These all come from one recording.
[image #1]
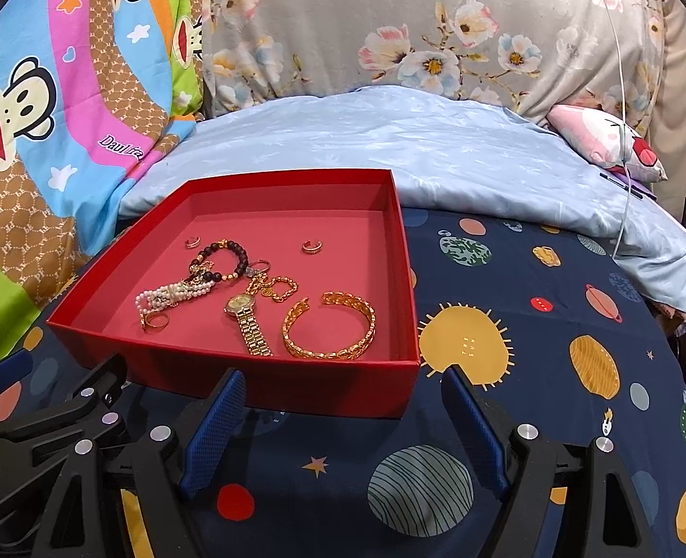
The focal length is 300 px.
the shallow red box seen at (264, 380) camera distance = 4.8 inches
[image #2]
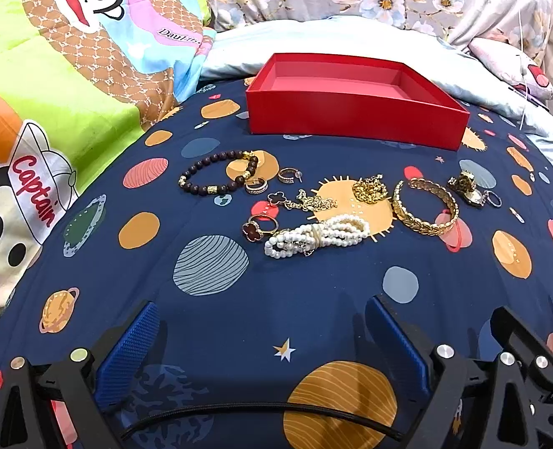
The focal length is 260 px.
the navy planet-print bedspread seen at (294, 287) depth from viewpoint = 5.5 inches
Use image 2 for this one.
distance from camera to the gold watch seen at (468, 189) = 7.0 inches
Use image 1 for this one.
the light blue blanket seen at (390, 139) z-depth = 18.8 inches
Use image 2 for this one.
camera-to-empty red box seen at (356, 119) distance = 9.0 inches
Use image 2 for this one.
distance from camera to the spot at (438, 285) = 5.2 inches
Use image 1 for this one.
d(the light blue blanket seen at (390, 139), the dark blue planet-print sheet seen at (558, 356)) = 17.2 inches
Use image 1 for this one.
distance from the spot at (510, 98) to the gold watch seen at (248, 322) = 45.0 inches
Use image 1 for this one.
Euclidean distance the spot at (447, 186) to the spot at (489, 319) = 6.8 inches
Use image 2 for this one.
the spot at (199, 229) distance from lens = 6.7 inches
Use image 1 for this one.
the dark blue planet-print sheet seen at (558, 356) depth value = 6.4 inches
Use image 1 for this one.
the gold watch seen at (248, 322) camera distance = 7.4 inches
